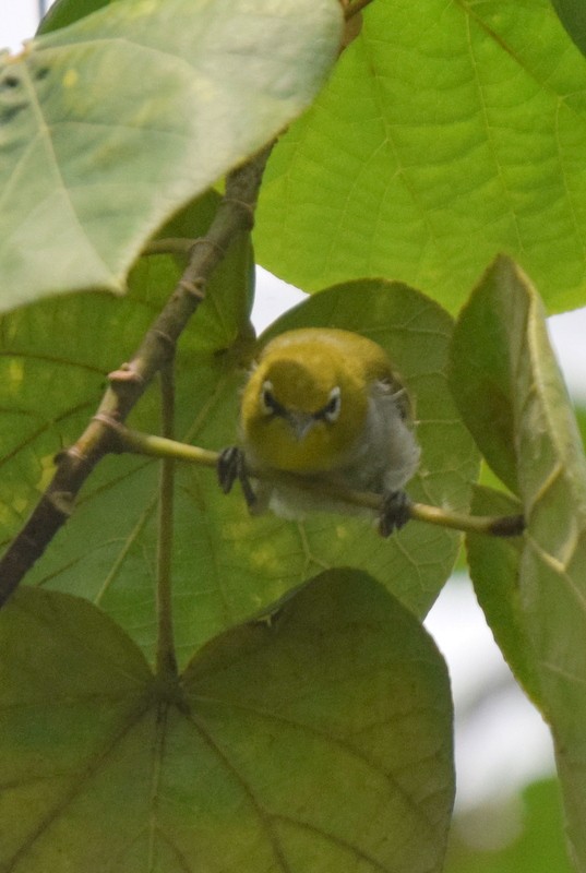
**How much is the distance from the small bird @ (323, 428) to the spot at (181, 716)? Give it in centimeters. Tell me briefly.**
Around 16.0 cm, point to point.

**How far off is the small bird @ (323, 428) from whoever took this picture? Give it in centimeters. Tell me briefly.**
Around 64.0 cm.

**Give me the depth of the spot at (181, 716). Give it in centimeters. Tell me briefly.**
49.9 cm from the camera.

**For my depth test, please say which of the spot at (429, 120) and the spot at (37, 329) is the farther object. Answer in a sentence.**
The farther one is the spot at (429, 120).

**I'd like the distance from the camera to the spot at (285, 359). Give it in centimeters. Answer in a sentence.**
Its depth is about 62.4 cm.

